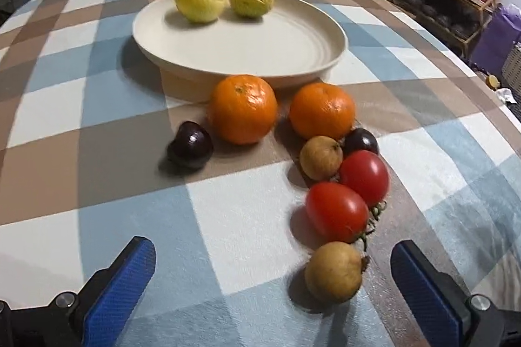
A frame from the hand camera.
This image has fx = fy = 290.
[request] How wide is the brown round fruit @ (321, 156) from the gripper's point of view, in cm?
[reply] 2.3 cm
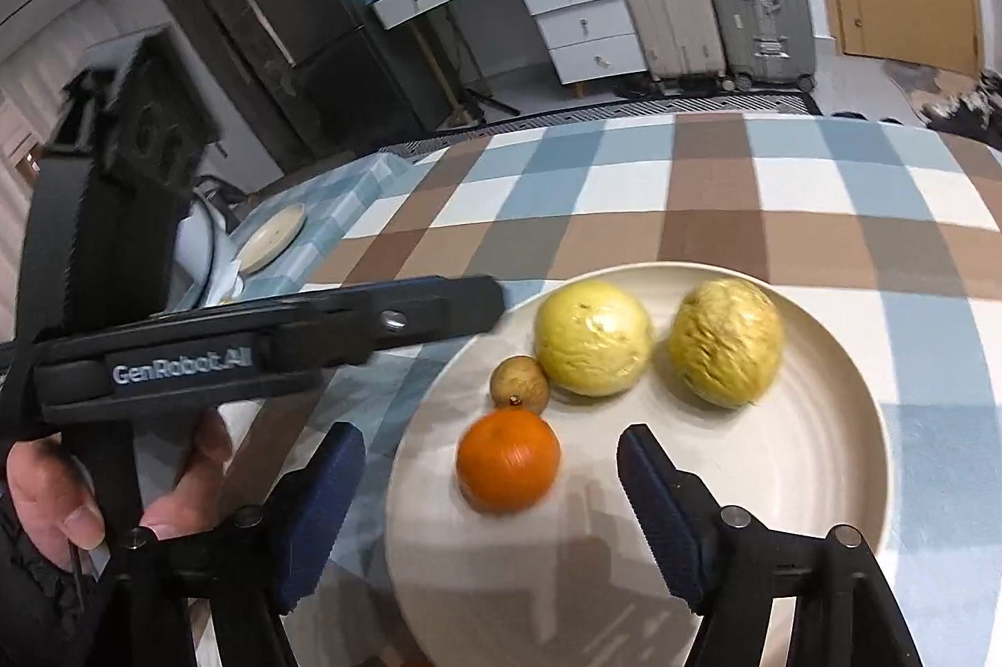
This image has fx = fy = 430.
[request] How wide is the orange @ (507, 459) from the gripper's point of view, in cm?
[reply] 4.0 cm
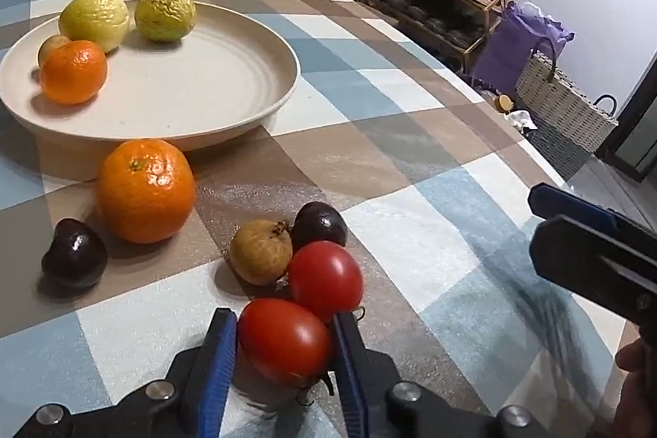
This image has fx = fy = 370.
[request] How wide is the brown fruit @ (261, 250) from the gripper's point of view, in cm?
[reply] 2.4 cm
